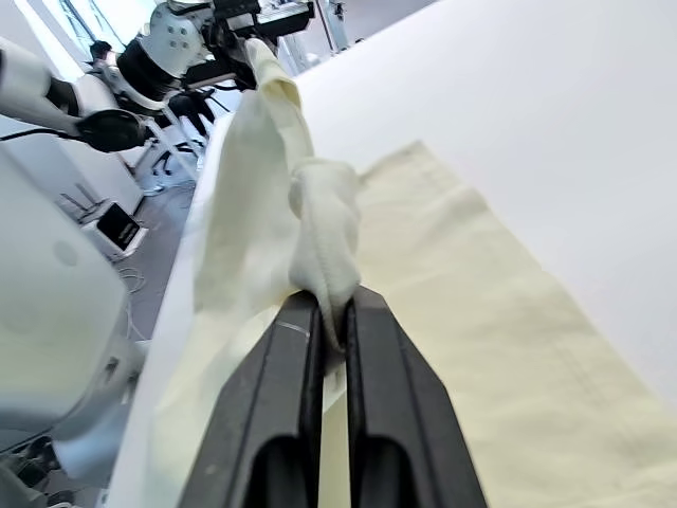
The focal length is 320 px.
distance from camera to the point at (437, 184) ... 10.8 in
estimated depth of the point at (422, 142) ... 13.1 in
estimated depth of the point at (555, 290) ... 6.7 in
